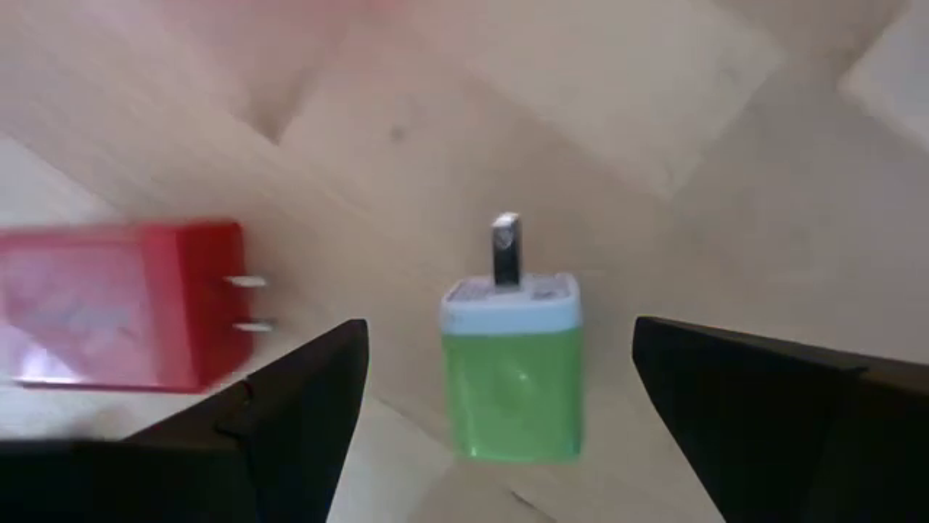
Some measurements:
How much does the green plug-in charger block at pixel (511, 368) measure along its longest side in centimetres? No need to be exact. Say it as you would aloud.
Six centimetres.
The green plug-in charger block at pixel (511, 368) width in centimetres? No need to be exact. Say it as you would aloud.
Three centimetres.
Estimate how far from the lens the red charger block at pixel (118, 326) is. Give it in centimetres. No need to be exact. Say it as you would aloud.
Twelve centimetres.
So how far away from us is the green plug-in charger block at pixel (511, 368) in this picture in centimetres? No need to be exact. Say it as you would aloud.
Ten centimetres.
